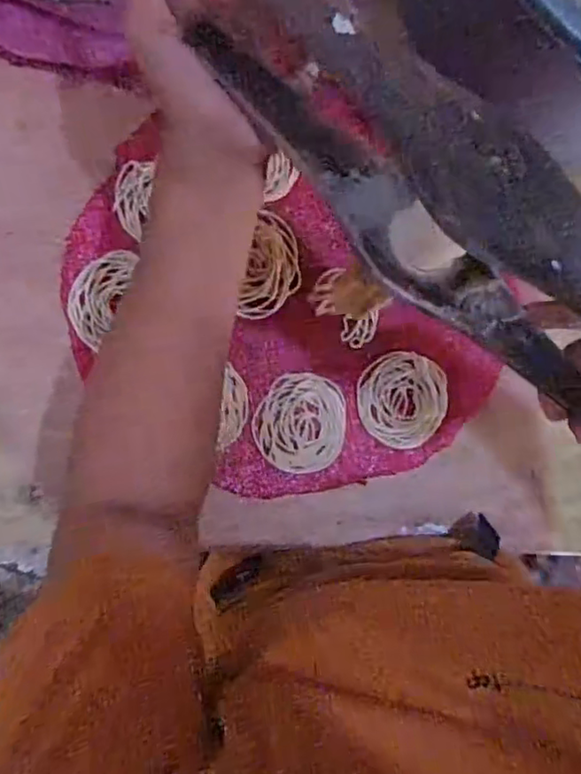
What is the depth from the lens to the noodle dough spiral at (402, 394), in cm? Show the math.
Opposite edges: (402, 350), (402, 450)
Actual size parallel to the image plane ≈ 8.1 cm
Size in the image = 450 − 350 = 100 px
Focal length ≈ 610 px
Depth = focal length × actual size / size in the image = 610 × 8.1 / 100 = 49.4 cm
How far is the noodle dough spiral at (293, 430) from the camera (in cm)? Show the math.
Opposite edges: (299, 372), (299, 474)
Actual size parallel to the image plane ≈ 8.0 cm
Size in the image = 474 − 372 = 102 px
Depth = focal length × actual size / size in the image = 610 × 8.0 / 102 = 47.8 cm
